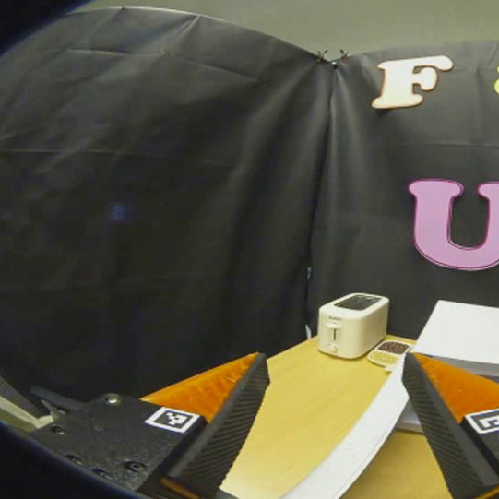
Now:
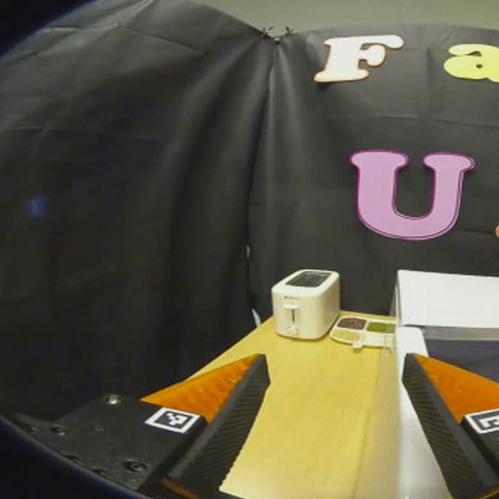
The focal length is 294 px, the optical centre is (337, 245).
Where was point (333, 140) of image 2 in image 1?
[392, 168]
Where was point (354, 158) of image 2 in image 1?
[412, 186]
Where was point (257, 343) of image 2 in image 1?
[296, 356]
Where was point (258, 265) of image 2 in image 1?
[317, 286]
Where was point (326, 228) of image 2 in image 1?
[385, 256]
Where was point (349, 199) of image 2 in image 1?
[406, 228]
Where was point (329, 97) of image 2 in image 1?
[387, 124]
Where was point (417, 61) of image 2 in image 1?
[468, 83]
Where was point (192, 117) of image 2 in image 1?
[256, 144]
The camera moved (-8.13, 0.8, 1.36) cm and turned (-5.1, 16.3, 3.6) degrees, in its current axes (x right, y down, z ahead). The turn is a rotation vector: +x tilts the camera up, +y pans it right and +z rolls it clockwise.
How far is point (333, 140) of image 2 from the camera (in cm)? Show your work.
In image 1: (392, 168)
Lens distortion: too large to triangulate
Depth ≈ 78.0 cm
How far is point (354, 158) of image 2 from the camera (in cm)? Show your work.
In image 1: (412, 186)
Lens distortion: too large to triangulate
Depth ≈ 76.4 cm
